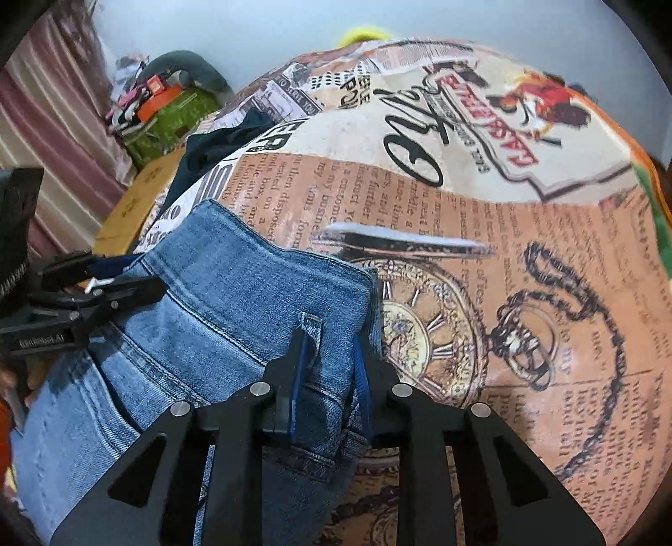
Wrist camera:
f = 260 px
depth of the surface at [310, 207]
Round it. 0.18 meters
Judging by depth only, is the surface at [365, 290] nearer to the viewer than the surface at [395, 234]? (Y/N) Y
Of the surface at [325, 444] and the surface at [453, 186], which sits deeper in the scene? the surface at [453, 186]
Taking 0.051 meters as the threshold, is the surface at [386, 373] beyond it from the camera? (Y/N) Y
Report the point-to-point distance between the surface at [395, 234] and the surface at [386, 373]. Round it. 0.11 meters
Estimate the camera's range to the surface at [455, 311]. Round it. 0.15 meters
